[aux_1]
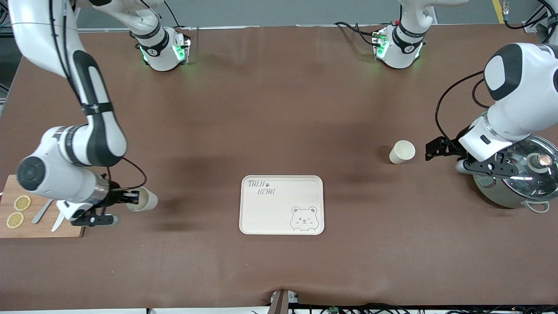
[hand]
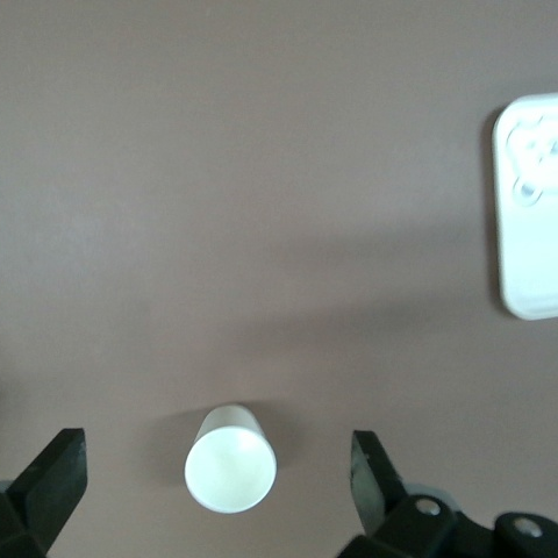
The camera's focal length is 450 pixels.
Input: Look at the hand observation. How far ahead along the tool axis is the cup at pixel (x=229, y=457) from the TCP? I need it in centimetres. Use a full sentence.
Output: The cup at pixel (x=229, y=457) lies ahead of the gripper tips, along the gripper axis, by 20.4 cm.
